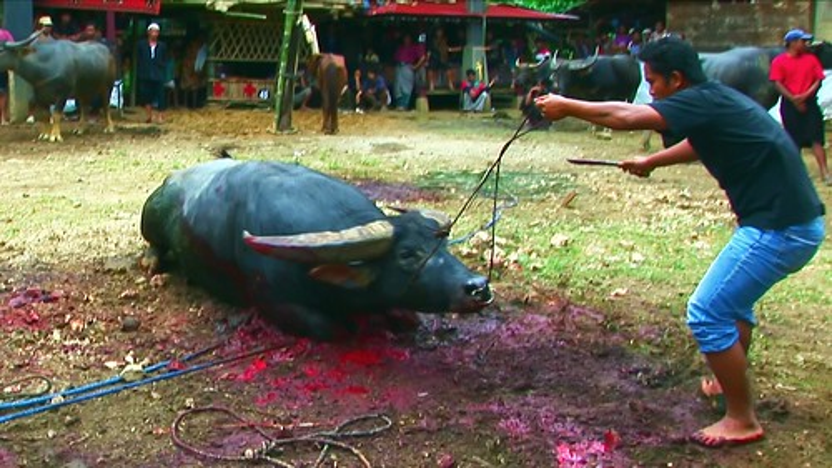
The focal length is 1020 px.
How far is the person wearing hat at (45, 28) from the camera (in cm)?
1501.6
